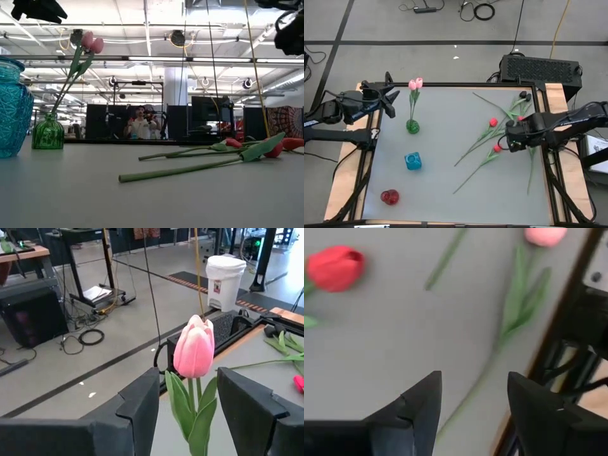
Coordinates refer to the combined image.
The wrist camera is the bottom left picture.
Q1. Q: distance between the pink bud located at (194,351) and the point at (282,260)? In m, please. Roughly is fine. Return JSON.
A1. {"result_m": 5.2}

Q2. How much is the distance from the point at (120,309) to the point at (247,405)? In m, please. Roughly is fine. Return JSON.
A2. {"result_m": 2.8}

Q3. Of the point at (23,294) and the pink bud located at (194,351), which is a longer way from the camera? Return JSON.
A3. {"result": "point at (23,294)"}

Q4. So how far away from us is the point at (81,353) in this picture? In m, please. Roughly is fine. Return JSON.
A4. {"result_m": 2.1}

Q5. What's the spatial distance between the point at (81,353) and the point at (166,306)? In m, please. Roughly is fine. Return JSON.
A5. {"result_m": 1.3}

